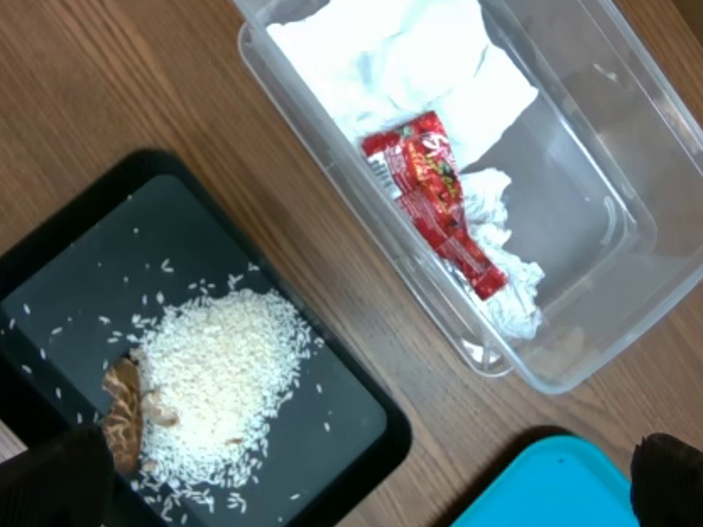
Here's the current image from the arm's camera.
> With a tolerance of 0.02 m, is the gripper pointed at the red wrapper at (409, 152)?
Nope.
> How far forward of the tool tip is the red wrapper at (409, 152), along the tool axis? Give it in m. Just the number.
0.30
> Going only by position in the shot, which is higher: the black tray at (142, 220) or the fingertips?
The black tray at (142, 220).
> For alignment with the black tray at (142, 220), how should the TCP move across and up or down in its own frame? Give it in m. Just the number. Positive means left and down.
(0.16, 0.07)
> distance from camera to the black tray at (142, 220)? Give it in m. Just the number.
0.38
